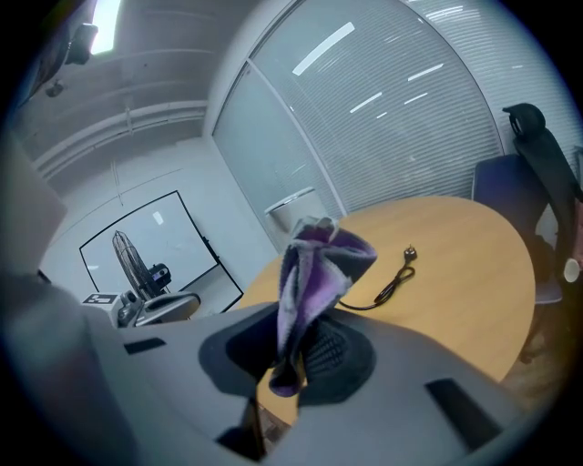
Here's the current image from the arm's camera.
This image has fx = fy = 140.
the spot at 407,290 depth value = 21.6 cm
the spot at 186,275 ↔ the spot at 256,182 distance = 121.2 cm
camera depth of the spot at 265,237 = 180.0 cm
